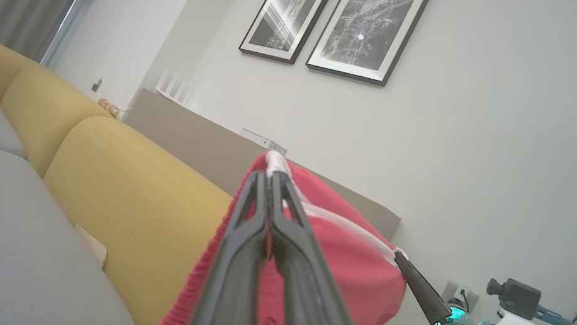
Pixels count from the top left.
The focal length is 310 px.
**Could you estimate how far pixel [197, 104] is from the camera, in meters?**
1.873

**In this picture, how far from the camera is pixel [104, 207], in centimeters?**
101.5

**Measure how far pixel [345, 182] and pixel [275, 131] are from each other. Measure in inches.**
17.8

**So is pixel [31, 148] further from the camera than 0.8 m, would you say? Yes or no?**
yes

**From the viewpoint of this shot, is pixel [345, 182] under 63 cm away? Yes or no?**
no

